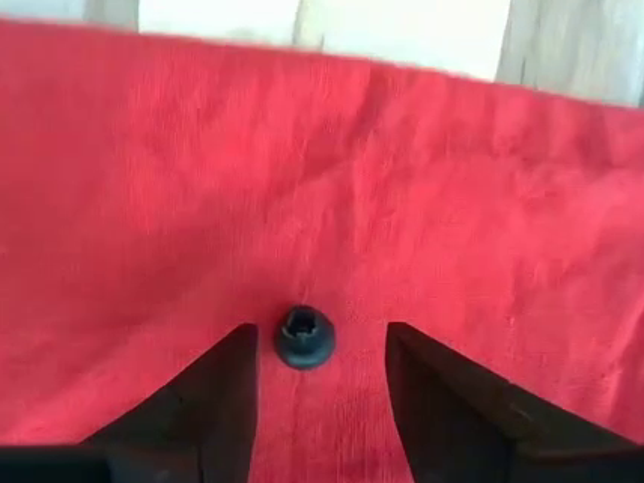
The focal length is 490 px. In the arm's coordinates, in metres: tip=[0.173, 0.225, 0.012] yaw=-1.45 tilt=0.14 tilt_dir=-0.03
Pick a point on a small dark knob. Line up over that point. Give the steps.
Small dark knob: pixel (303, 336)
Where the gripper would land: (328, 335)
Gap right in the image: about -0.006 m
Gap up in the image: about 0.000 m
Image right, in the arm's axes = (cos(yaw), sin(yaw)) = (cos(-1.45), sin(-1.45)) = (0.121, -0.993)
Image up, in the arm's axes = (-sin(yaw), cos(yaw)) = (0.993, 0.121)
Move = gap right * image right + gap up * image up = -0.006 * (0.121, -0.993) + 0.000 * (0.993, 0.121) = (-0.001, 0.006) m
Target = tip + move = (0.173, 0.225) + (-0.001, 0.006) = (0.172, 0.231) m
Length of the move = sqrt((-0.001)^2 + 0.006^2) = 0.006 m
Lined up already (within 0.02 m)? 0.006 < 0.02, so yes
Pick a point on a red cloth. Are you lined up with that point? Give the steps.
Red cloth: pixel (18, 199)
Where the gripper would land: (328, 335)
Gap right in the image: about -0.069 m
Gap up in the image: about 0.031 m
Image right, in the arm's axes = (cos(yaw), sin(yaw)) = (cos(-1.45), sin(-1.45)) = (0.121, -0.993)
Image up, in the arm's axes = (-sin(yaw), cos(yaw)) = (0.993, 0.121)
Move = gap right * image right + gap up * image up = -0.069 * (0.121, -0.993) + 0.031 * (0.993, 0.121) = (0.022, 0.072) m
Target = tip + move = (0.173, 0.225) + (0.022, 0.072) = (0.195, 0.297) m
Length of the move = sqrt(0.022^2 + 0.072^2) = 0.075 m
Lined up (within 0.02 m)? 0.075 >= 0.02, so no
